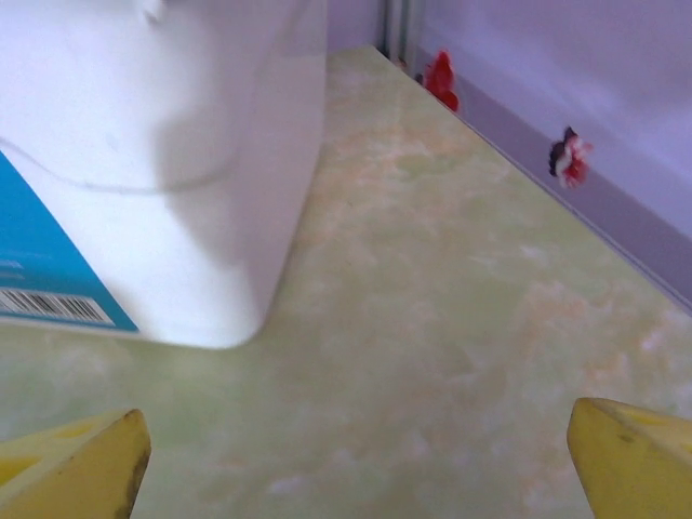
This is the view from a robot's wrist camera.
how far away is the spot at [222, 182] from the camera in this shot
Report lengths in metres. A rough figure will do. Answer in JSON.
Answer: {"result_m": 0.12}
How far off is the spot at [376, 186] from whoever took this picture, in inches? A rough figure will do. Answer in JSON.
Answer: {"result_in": 11}
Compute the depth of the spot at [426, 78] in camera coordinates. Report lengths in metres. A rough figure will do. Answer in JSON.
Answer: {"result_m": 0.46}
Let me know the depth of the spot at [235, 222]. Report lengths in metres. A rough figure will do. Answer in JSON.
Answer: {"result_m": 0.13}
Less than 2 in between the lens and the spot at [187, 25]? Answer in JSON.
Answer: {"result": false}
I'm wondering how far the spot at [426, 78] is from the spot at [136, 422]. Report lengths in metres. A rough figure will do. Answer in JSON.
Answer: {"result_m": 0.46}
